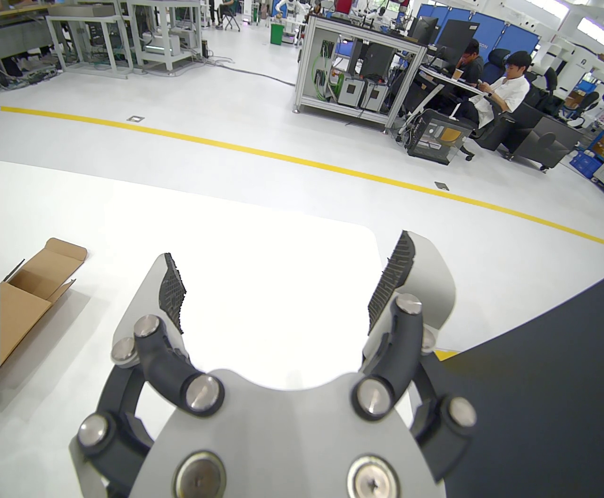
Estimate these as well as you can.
point <412, 108> depth (m) = 2.48
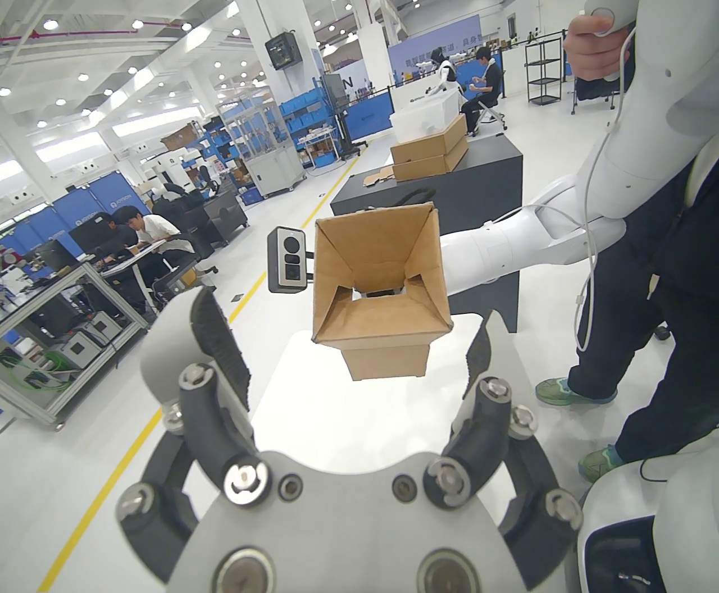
point <89, 60> depth (m) = 4.08
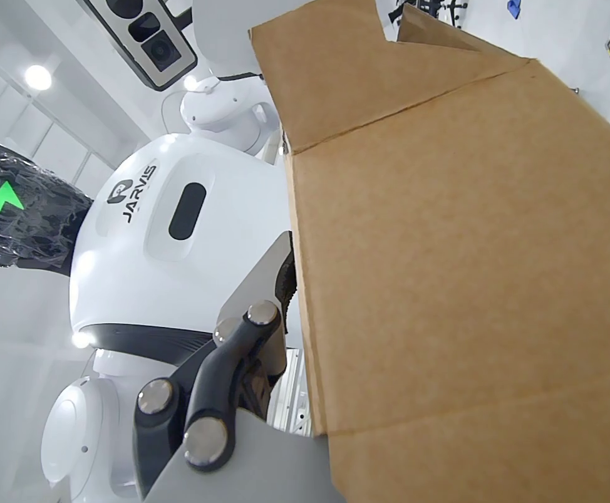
point <145, 175> depth (m) = 0.34
